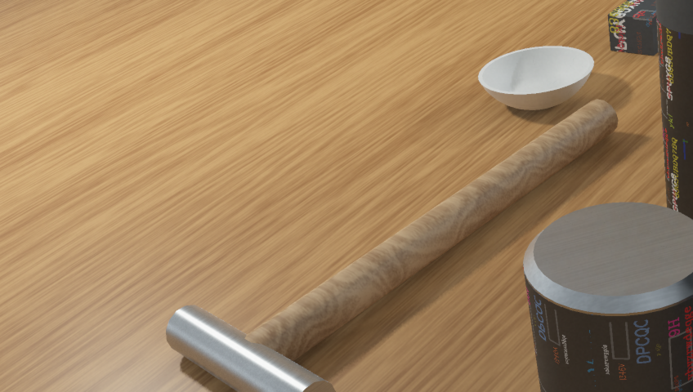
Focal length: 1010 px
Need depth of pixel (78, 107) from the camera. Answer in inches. 36.1 inches
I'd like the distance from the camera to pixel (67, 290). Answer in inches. 25.2 inches
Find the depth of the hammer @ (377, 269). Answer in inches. 21.6 inches
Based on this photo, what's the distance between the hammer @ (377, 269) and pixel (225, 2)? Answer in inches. 24.7 inches
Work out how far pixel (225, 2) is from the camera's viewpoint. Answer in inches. 43.5 inches
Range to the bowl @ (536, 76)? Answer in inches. 30.0 inches
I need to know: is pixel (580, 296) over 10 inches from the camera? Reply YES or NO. YES
